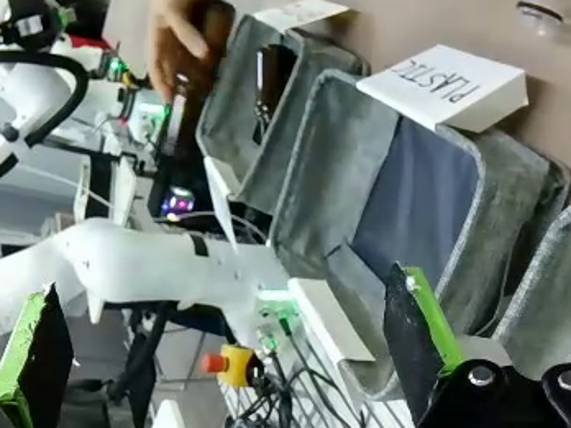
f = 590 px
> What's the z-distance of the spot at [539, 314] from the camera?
Maybe 0.368 meters.
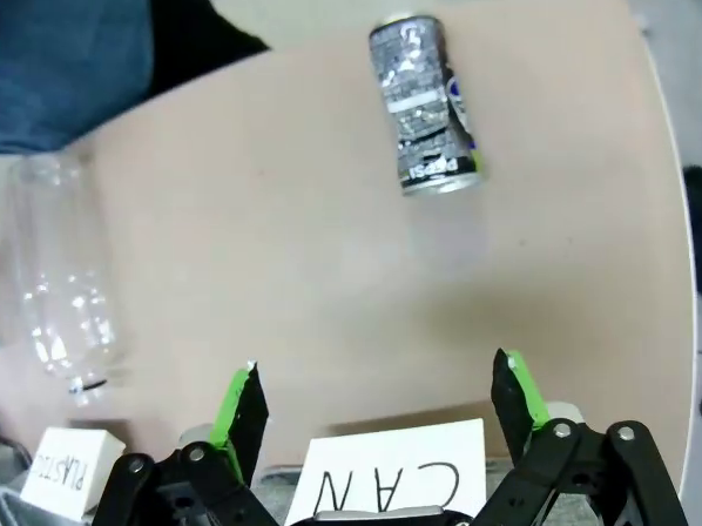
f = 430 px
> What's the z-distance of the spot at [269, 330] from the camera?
Maybe 0.323 meters.
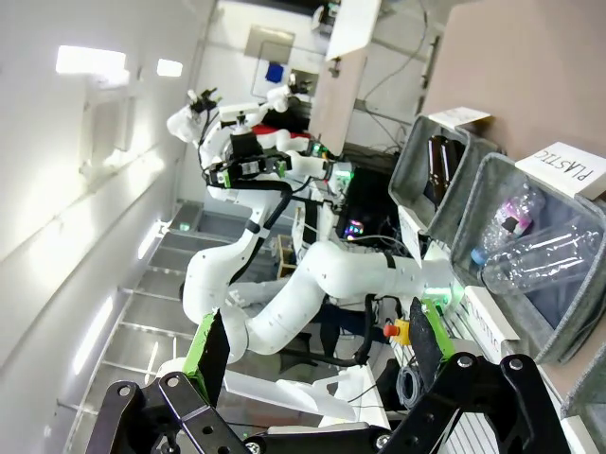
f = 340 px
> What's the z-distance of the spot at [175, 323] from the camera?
Maybe 3.258 meters.
